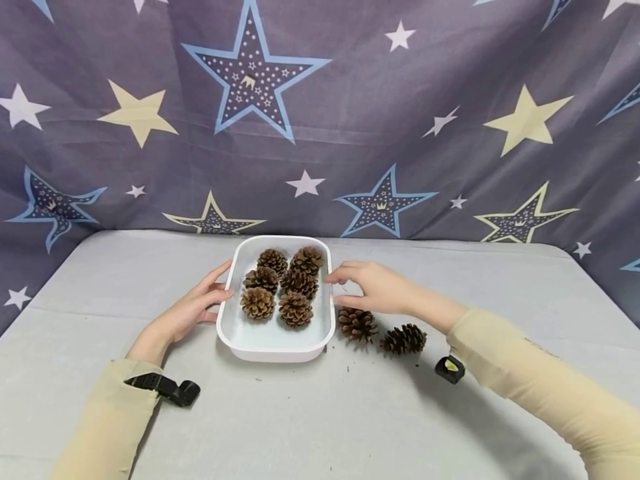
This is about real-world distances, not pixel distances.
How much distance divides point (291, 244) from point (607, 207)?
1.957 feet

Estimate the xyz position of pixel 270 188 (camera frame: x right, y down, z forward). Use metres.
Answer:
(-0.085, -0.098, 0.546)

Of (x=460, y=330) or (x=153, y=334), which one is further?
(x=153, y=334)

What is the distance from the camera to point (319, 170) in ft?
1.710

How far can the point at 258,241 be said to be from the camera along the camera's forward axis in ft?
1.967

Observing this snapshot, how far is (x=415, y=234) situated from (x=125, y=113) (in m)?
0.572

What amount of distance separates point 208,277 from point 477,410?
0.423 metres

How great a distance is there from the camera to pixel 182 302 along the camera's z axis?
0.432 m

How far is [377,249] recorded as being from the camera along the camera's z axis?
667 millimetres

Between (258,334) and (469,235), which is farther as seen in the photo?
(469,235)

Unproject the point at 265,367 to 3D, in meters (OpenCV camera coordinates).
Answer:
(-0.077, 0.200, 0.453)

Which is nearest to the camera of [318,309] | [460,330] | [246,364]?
[460,330]

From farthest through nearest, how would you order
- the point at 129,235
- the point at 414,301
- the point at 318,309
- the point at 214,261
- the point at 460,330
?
the point at 129,235, the point at 214,261, the point at 318,309, the point at 414,301, the point at 460,330

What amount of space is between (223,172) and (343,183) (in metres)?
0.205

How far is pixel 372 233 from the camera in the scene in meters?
0.684

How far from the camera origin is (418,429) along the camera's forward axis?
0.403m

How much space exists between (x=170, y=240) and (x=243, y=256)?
0.198m

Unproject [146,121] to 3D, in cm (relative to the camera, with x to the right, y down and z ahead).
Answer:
(-27.4, -20.8, 49.6)

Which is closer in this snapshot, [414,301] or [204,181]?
[414,301]

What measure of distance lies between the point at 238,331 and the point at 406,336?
243 mm

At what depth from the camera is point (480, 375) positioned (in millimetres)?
346

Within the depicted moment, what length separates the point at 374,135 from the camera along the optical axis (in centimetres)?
47.9

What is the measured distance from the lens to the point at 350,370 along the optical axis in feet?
1.501
